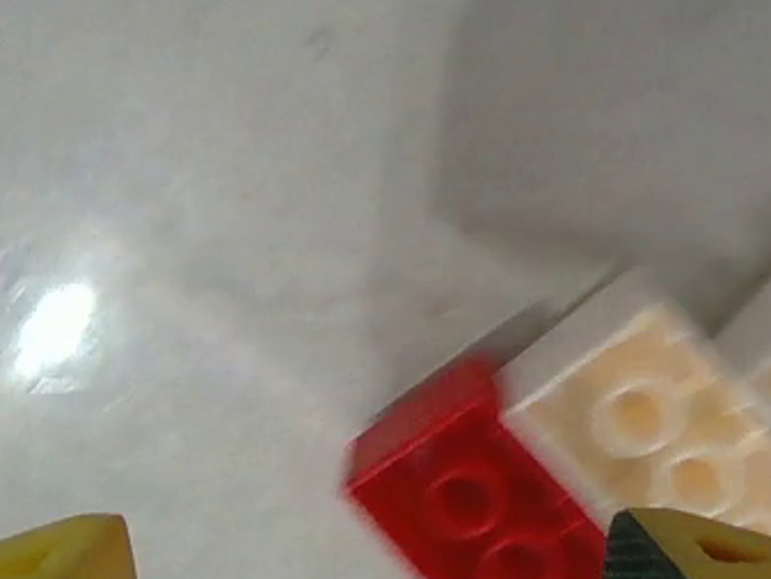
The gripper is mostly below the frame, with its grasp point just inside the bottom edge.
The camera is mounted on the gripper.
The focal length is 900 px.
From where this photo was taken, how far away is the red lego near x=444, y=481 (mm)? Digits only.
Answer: 157
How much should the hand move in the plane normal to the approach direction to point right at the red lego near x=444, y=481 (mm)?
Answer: right by 14, down by 37
